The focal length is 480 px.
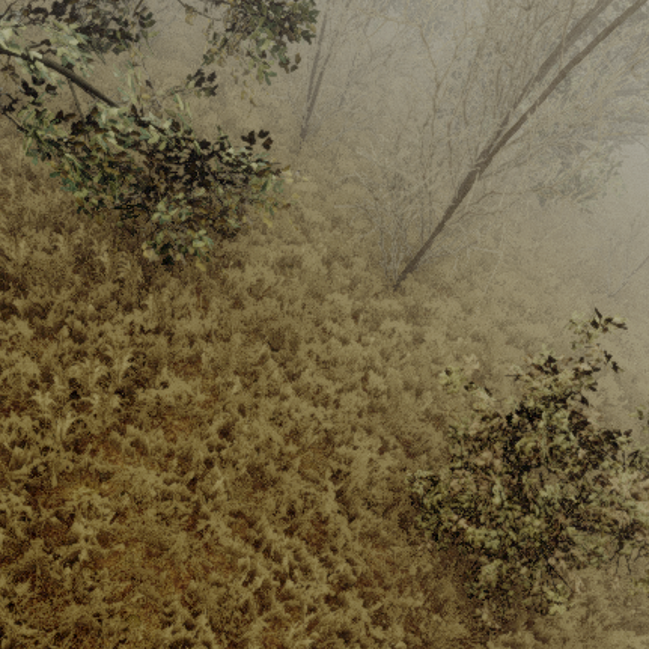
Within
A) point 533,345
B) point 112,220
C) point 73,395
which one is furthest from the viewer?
point 533,345

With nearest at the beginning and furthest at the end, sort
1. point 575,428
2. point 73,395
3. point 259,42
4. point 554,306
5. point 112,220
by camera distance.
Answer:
point 575,428 < point 73,395 < point 259,42 < point 112,220 < point 554,306

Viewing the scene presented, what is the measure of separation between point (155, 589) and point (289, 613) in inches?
57.9

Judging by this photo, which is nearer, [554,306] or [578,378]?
[578,378]

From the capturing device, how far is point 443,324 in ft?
31.9

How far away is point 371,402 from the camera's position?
762cm

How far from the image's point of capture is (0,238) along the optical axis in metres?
6.95

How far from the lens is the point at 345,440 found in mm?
6625

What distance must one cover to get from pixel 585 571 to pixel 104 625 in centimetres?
593

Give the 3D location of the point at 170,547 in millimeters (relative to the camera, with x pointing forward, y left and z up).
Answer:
(4812, 1625, -2363)

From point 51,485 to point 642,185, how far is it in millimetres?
30532

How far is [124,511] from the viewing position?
5.03 metres

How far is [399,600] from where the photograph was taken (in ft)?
16.9

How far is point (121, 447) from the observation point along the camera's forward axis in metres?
5.52

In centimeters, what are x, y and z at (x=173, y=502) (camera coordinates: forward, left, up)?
(514, 168, -200)

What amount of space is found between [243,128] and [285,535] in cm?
1116

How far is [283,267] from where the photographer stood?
9.56 metres

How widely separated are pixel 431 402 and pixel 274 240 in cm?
434

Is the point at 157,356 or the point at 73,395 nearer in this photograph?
the point at 73,395

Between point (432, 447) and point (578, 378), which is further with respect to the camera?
point (432, 447)

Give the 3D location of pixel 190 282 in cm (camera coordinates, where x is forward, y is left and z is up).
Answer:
(820, 227, 67)

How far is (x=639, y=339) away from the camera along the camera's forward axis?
42.4ft

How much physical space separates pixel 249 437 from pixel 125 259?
3425 millimetres
